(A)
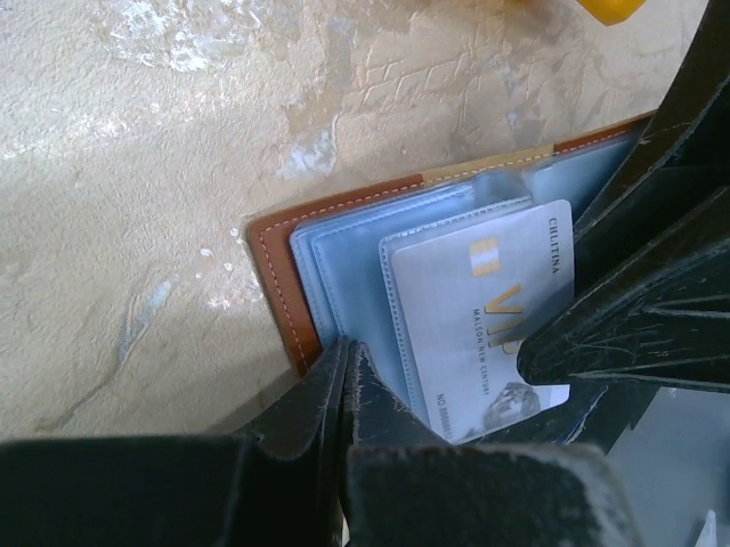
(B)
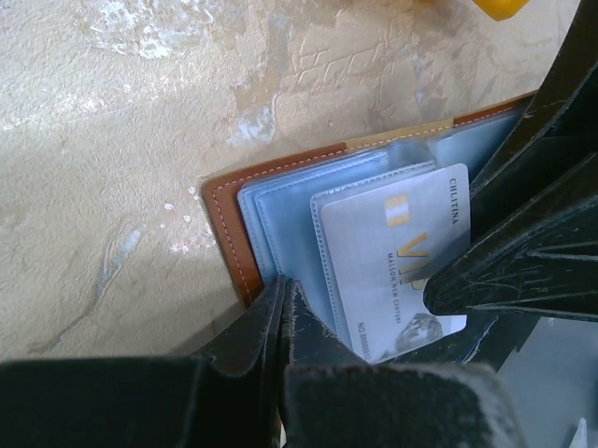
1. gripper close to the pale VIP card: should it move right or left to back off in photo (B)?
left
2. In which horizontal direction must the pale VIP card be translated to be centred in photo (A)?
left
